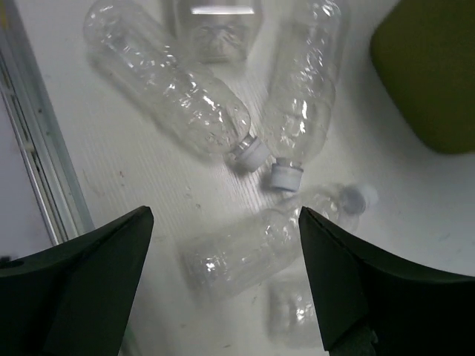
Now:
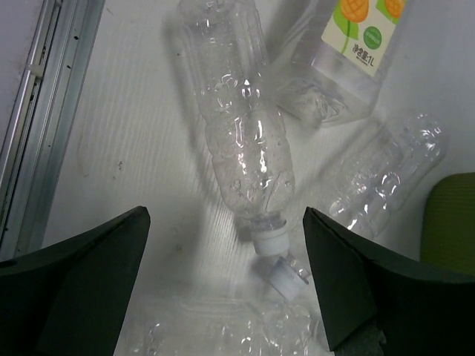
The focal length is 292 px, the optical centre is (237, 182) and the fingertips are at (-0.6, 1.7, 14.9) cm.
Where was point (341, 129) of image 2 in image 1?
[261, 45]
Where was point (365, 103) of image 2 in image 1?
[250, 13]
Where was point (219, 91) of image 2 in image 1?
[155, 81]
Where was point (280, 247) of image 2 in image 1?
[262, 156]
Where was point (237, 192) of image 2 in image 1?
[216, 142]
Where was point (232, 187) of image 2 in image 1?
[209, 139]
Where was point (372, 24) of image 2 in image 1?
out of view
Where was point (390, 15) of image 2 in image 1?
out of view
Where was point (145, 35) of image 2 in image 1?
[80, 76]
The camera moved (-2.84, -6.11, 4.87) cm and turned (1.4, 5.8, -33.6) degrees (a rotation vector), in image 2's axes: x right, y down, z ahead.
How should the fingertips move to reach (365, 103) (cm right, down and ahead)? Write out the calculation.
Same point in image 1: (250, 13)
Lens distortion: small
Corrected for the turn = (250, 13) rotated by (-1.4, -5.8, 33.6) degrees = (309, 51)
Disparity in x = 309 - 365 = -56 px
Pixels from centre = 309 - 237 = 72 px
Depth = (focal length * move right - pixels from centre * move ahead) / disparity = (292 * (-2.84) - 72 * 4.87) / (-56) = (-829.28 - 350.64) / (-56) = -1179.92 / (-56) = 21.1 cm
Right of the camera = (x - centre x) * depth / focal length = (365 - 237) * 21.1 / 292 = 9.2 cm
Down from the camera = (y - centre y) * depth / focal length = (103 - 182) * 21.1 / 292 = -5.7 cm
From the fingertips = (right, down, depth) - fingertips = (9.2, -5.7, 21.1) - (-0.6, 1.7, 14.9) = (9.8, -7.4, 6.2) cm
Between the fingers? no
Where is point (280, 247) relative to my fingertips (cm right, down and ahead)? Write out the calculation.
Same point in image 1: (262, 156)
Lens distortion: small
Corrected for the turn = (262, 156) rotated by (-1.4, -5.8, 33.6) degrees = (242, 173)
Disparity in y = 173 - 247 = -74 px
Pixels from centre = 173 - 182 = -9 px
Depth = (focal length * move down - pixels from centre * move ahead) / disparity = (292 * (-6.11) - (-9) * 4.87) / (-74) = (-1784.12 - (-43.83)) / (-74) = -1740.29 / (-74) = 23.5 cm
Right of the camera = (x - centre x) * depth / focal length = (280 - 237) * 23.5 / 292 = 3.5 cm
Down from the camera = (y - centre y) * depth / focal length = (247 - 182) * 23.5 / 292 = 5.2 cm
From the fingertips = (right, down, depth) - fingertips = (3.5, 5.2, 23.5) - (-0.6, 1.7, 14.9) = (4.1, 3.5, 8.6) cm
Between the fingers? no
